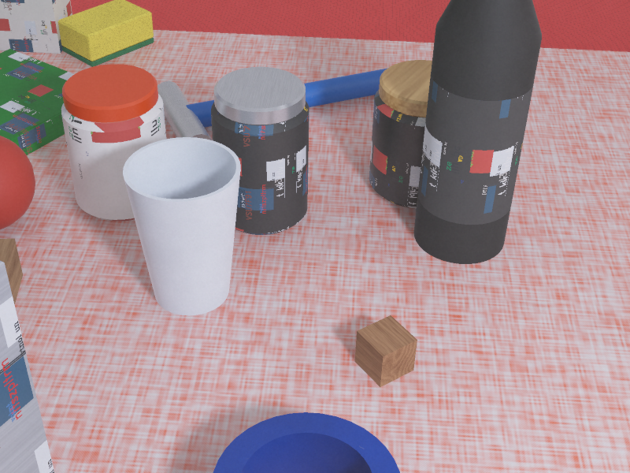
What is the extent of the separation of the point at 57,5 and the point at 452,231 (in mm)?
541

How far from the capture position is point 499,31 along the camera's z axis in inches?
24.77

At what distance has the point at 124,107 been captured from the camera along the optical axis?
2.355ft

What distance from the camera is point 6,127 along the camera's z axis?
0.855m

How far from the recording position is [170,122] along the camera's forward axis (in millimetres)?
886

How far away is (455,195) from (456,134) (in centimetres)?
5.4

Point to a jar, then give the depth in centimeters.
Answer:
(109, 132), 72.3 centimeters

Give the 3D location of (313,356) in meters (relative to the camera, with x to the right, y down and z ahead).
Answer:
(-0.001, 0.086, 0.660)

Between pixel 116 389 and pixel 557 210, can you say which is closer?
pixel 116 389

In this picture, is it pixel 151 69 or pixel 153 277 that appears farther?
pixel 151 69

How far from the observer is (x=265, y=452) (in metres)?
0.540

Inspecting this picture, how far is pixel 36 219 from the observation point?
78.3cm

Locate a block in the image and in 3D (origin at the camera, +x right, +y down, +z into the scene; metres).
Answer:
(385, 351), at (0.048, 0.078, 0.623)

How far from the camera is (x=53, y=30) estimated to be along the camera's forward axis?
1.010 metres

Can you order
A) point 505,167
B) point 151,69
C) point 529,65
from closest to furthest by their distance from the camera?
point 529,65 → point 505,167 → point 151,69

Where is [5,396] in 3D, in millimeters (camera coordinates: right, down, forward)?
(-165, 85, 490)

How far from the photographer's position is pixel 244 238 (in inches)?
30.22

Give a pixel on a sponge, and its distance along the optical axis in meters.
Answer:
[105, 31], 0.996 meters

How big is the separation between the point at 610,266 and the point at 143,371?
0.381 meters

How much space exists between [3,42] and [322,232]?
0.480 m
